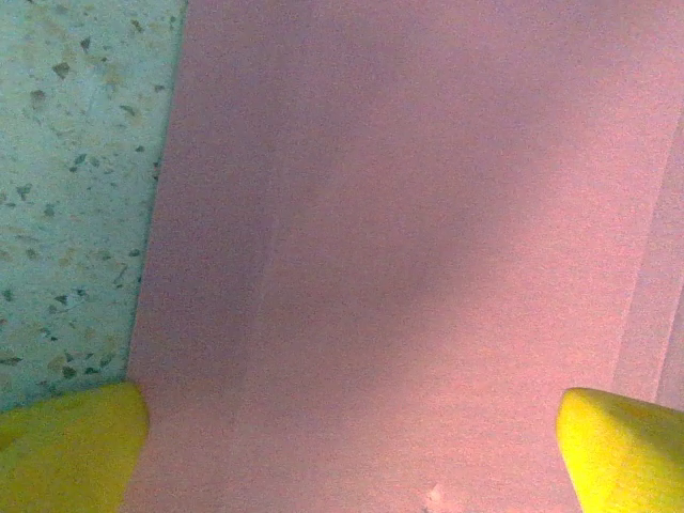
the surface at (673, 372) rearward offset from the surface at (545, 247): 4 cm.
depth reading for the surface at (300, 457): 11 cm.
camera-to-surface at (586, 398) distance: 8 cm.
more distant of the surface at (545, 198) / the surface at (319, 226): The surface at (545, 198).
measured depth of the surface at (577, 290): 15 cm.
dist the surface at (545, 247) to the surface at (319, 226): 8 cm.
